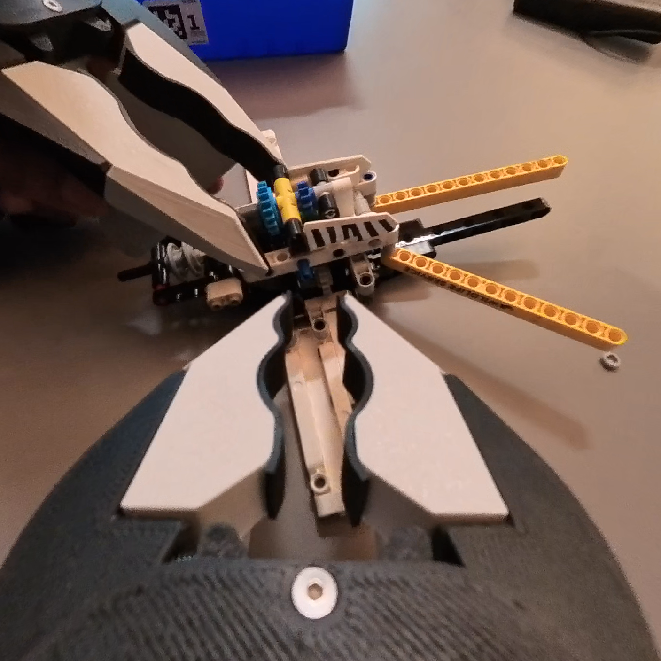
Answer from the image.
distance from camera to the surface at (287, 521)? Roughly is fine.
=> approximately 15 cm
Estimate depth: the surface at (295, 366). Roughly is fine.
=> approximately 17 cm
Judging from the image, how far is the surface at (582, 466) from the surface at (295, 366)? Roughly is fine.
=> approximately 13 cm
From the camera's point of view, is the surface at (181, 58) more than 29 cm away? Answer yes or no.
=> no
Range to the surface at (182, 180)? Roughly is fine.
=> approximately 14 cm
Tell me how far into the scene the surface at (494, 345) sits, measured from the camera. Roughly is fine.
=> approximately 19 cm
